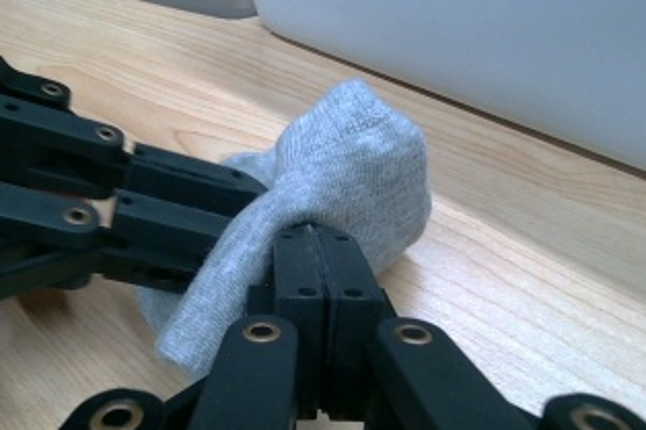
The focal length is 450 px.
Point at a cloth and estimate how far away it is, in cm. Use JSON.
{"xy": [342, 169], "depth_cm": 8.9}
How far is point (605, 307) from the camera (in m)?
0.121
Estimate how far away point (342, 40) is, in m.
0.197
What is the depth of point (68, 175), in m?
0.112
